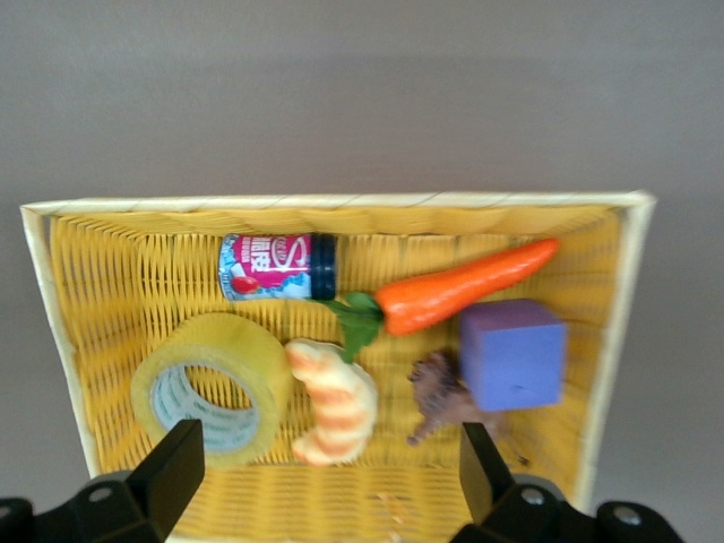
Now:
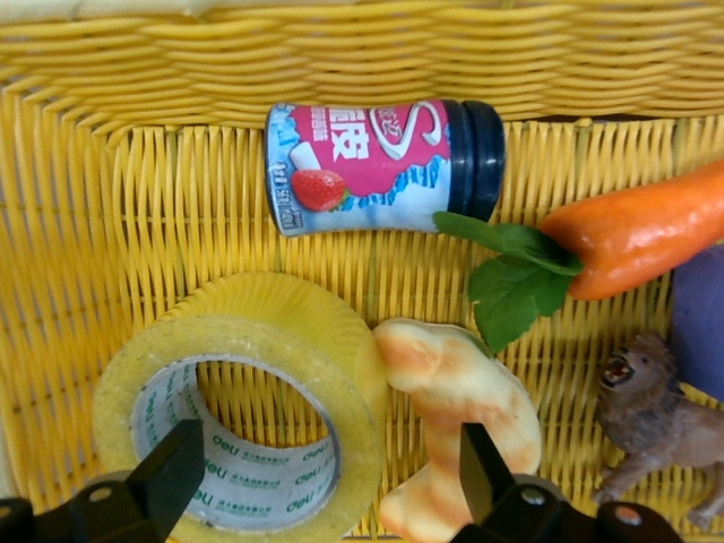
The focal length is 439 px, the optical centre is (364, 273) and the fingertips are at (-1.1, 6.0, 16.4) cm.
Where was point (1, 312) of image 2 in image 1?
[82, 336]
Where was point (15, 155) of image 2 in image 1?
[89, 256]
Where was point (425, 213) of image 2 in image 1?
[299, 296]
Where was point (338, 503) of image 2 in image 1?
[258, 438]
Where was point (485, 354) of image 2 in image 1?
[344, 361]
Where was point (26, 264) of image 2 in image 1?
[93, 310]
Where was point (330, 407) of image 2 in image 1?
[251, 390]
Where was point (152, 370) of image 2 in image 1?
[161, 369]
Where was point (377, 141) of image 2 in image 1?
[273, 263]
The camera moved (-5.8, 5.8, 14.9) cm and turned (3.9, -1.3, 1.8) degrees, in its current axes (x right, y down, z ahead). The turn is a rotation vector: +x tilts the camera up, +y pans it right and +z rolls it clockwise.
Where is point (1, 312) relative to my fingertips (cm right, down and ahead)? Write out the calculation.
In image 1: (82, 336)
Lens distortion: small
Without the rotation = (82, 336) rotated by (-3.9, 1.3, -1.8) degrees = (95, 374)
Parallax in x = 95 - 1 = 94 px
Pixels from centre = 95 - 364 = -269 px
Depth = (focal length * move right - pixels from centre * move ahead) / parallax = (439 * (-5.8) - (-269) * 14.9) / 94 = (-2546.2 - (-4008.1)) / 94 = 1461.9 / 94 = 15.6 cm
Right of the camera: about -13.1 cm
Down from the camera: about 1.4 cm
Offset = (right, down, depth) - fingertips = (-13.1, 1.4, 15.6) - (-1.1, 6.0, 16.4) = (-12.0, -4.6, -0.8) cm
Between the fingers? no
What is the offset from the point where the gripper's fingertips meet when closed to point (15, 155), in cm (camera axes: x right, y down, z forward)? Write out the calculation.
In image 1: (89, 256)
Lens distortion: small
Without the rotation = (89, 256) rotated by (-3.9, 1.3, -1.8) degrees = (103, 294)
Parallax in y = 294 - 155 = 139 px
Pixels from centre = 294 - 273 = 21 px
Depth = (focal length * move down - pixels from centre * move ahead) / parallax = (439 * 5.8 - 21 * 14.9) / 139 = (2546.2 - 312.9) / 139 = 2233.3 / 139 = 16.1 cm
Right of the camera: about -13.0 cm
Down from the camera: about -4.4 cm
Offset = (right, down, depth) - fingertips = (-13.0, -4.4, 16.1) - (-1.1, 6.0, 16.4) = (-11.9, -10.4, -0.3) cm
Between the fingers? no
